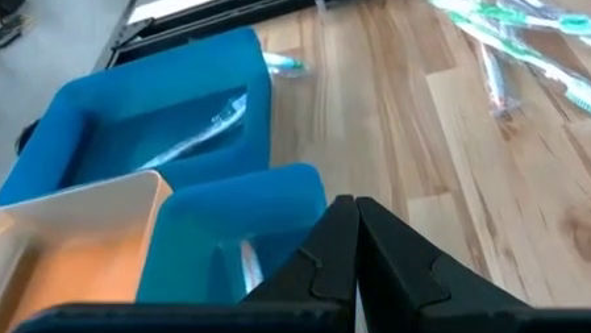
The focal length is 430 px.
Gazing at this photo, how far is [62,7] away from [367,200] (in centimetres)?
443.9

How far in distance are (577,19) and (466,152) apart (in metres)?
0.193

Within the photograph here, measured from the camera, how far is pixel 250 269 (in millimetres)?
321

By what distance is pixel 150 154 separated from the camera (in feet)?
1.583

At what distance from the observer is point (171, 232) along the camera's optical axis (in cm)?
33.7

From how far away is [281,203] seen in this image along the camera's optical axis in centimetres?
33.6

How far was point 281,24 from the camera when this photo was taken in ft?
1.893

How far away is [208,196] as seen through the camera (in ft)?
1.103

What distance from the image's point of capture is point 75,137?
0.524 m

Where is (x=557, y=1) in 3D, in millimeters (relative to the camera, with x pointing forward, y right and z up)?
(417, 270, 170)

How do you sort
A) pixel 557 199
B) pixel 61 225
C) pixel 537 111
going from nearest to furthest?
pixel 557 199
pixel 537 111
pixel 61 225

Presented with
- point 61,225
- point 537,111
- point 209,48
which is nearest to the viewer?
point 537,111

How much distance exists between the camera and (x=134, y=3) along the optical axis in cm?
327.9

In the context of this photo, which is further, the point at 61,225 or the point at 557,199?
the point at 61,225

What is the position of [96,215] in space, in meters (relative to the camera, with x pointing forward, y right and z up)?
(0.402, -0.182, -0.044)

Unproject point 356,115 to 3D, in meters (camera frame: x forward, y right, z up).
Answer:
(0.414, 0.060, 0.050)

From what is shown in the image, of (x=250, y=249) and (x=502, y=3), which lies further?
(x=502, y=3)

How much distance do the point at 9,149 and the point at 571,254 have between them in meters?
2.874

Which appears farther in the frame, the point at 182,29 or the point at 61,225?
the point at 182,29

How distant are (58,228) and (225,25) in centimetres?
35.2

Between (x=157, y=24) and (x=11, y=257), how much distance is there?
1.350ft

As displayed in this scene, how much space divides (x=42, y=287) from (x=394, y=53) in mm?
417

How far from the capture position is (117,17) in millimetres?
3215
